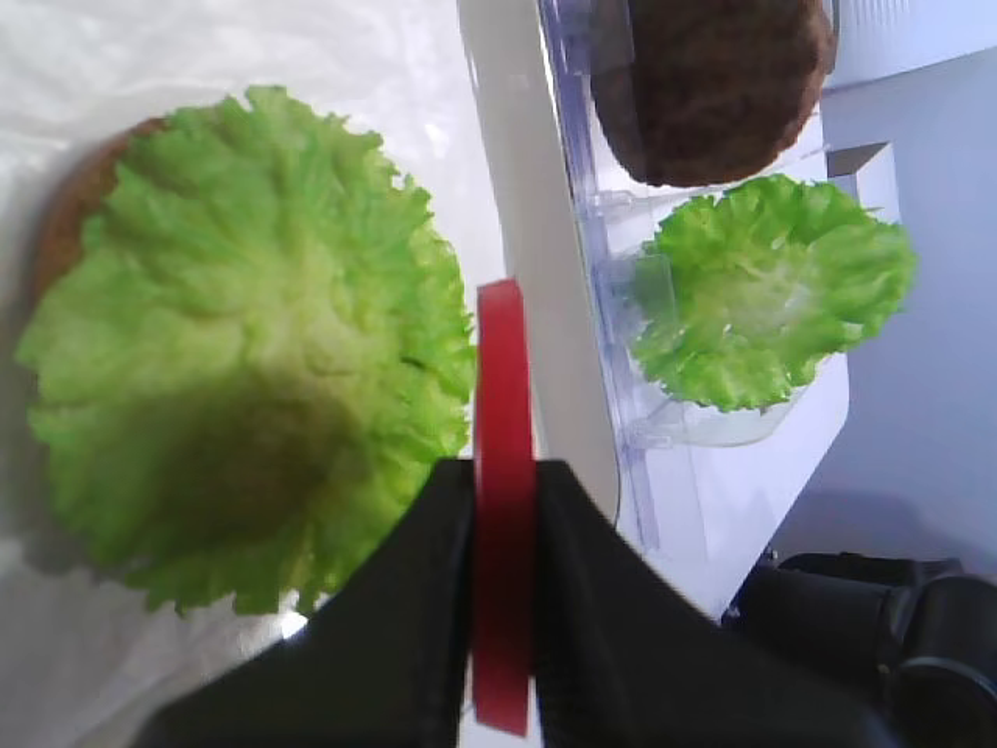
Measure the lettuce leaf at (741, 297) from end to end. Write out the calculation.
Physical size: about 10.8 cm
Opposite edges: (644, 369), (862, 208)
Size in the image = sqrt((862 - 644)^2 + (369 - 208)^2) = 271 px
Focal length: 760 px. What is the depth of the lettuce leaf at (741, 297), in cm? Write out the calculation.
Depth = focal length * physical size / size in the image = 760 * 10.8 / 271 = 30.3 cm
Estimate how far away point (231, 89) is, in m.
0.186
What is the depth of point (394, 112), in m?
0.228
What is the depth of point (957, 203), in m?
1.807
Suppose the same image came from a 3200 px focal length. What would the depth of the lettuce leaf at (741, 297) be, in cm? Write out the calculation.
Depth = focal length * physical size / size in the image = 3200 * 10.8 / 271 = 127.5 cm
